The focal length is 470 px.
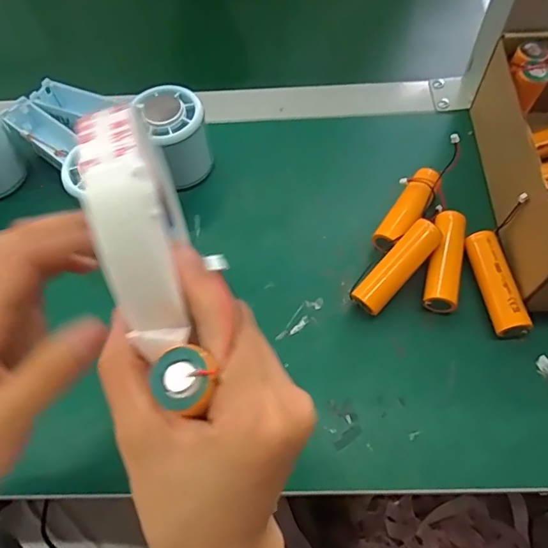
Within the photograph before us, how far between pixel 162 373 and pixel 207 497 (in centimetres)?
4.2

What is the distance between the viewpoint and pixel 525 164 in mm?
304

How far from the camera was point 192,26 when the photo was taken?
3.706 ft

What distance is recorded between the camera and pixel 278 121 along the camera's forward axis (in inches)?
16.33

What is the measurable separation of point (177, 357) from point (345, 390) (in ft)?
0.568

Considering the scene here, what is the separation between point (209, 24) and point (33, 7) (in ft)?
1.406

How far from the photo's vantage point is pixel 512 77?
329 millimetres

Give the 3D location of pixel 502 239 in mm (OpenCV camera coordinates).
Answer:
(161, -25, 333)

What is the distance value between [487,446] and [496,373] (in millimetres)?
46

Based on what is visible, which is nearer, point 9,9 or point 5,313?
point 5,313

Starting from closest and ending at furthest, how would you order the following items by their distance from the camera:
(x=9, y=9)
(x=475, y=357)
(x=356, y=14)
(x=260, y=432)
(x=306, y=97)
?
(x=260, y=432), (x=475, y=357), (x=306, y=97), (x=9, y=9), (x=356, y=14)

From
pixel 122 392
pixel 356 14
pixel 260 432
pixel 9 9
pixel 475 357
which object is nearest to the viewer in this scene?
pixel 260 432

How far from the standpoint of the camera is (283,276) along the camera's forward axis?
1.132 ft

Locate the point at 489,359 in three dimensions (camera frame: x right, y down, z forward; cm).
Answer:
(14.1, 5.6, 30.8)

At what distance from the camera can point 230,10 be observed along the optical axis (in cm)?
114.1

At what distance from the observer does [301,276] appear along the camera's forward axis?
34.5cm

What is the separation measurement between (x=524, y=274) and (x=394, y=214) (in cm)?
9.6

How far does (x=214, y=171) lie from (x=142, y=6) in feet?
2.606

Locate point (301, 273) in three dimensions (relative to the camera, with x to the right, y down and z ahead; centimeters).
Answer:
(2.0, 0.0, 34.6)

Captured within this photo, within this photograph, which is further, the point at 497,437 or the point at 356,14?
the point at 356,14

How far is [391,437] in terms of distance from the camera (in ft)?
0.945

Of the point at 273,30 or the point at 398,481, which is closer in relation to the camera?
the point at 398,481

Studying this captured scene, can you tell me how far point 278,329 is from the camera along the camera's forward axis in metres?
0.324
